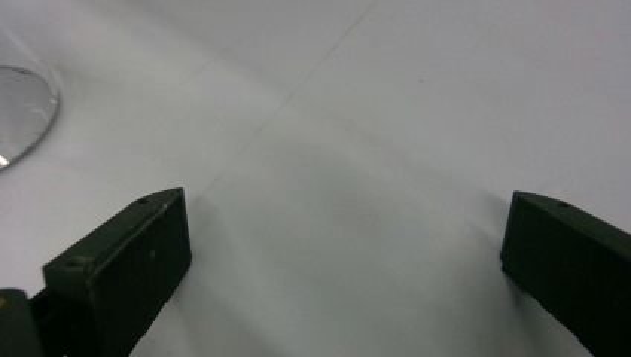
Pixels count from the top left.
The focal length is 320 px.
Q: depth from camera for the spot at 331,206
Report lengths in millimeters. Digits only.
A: 107
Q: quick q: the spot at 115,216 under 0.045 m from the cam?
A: No
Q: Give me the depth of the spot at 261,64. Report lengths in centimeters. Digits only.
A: 13.3
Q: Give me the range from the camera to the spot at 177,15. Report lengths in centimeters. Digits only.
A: 14.5
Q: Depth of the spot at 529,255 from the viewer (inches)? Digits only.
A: 3.1
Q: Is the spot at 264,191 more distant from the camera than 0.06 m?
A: Yes
